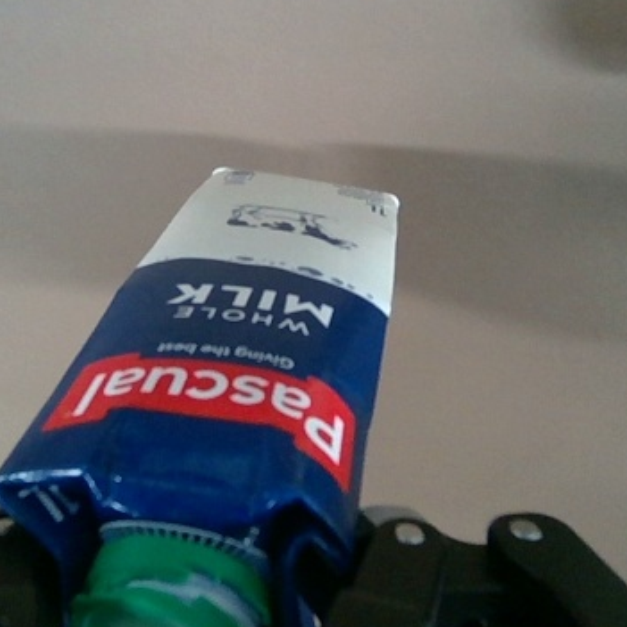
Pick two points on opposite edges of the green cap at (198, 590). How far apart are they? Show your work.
True span ≈ 2.7 cm
Edge pixels: (84, 590), (267, 590)
Span in the image = 267 - 84 = 183 px
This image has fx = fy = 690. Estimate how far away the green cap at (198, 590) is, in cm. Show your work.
Depth = focal length * true span / span in the image = 690 * 2.7 / 183 = 10.2 cm
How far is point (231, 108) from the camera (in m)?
0.355
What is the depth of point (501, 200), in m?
0.353
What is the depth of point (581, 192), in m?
0.345
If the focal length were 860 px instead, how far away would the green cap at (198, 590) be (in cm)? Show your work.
Depth = focal length * true span / span in the image = 860 * 2.7 / 183 = 12.7 cm
